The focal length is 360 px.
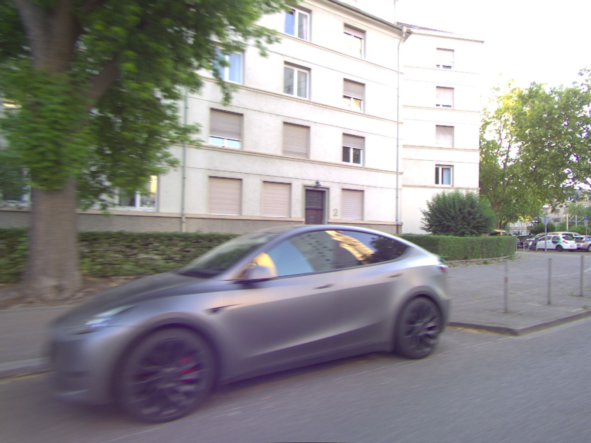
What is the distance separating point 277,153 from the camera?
18.3 meters

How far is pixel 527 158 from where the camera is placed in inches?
1414

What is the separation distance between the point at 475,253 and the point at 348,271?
544 inches

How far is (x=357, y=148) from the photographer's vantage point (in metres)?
21.6

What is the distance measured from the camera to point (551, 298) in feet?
25.0

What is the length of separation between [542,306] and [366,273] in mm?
4672

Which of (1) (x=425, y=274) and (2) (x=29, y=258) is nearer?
(1) (x=425, y=274)

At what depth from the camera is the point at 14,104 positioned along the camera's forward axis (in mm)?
6809

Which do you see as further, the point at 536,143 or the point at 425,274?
the point at 536,143

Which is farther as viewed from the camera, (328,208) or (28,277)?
(328,208)

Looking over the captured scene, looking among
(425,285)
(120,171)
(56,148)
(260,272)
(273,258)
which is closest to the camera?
(260,272)

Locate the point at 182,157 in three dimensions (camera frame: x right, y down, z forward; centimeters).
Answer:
(-489, -268, 1609)

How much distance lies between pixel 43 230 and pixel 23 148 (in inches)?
55.2

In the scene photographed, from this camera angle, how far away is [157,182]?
15698 mm

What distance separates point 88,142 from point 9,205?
8582 millimetres

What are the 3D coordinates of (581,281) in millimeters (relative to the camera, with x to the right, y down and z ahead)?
(8190, 1642, 10067)

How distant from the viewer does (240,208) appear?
17438 mm

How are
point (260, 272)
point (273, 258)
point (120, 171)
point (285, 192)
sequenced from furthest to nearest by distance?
point (285, 192), point (120, 171), point (273, 258), point (260, 272)

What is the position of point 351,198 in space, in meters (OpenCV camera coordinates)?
(3.23, -1.29, 20.83)

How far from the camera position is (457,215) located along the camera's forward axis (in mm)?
19194

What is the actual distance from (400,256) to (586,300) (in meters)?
5.48

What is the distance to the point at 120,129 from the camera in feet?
27.0

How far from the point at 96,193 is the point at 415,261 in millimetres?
8236
